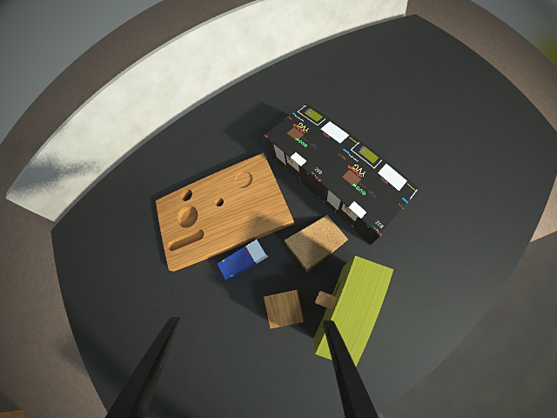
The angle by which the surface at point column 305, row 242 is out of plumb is 63 degrees.
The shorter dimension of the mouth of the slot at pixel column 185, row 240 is 1.9 cm.
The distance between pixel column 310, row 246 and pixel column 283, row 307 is 9.4 cm.
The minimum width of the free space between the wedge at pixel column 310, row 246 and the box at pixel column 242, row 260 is 3.3 cm.
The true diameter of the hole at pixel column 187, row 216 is 4.0 cm.
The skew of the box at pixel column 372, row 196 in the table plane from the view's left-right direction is 47 degrees.
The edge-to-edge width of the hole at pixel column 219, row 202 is 1.6 cm.
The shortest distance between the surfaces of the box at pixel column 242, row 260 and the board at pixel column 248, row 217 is 0.5 cm.
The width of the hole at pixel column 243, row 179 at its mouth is 3.1 cm.
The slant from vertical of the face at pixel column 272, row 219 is 90 degrees.
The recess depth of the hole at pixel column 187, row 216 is 1.4 cm.
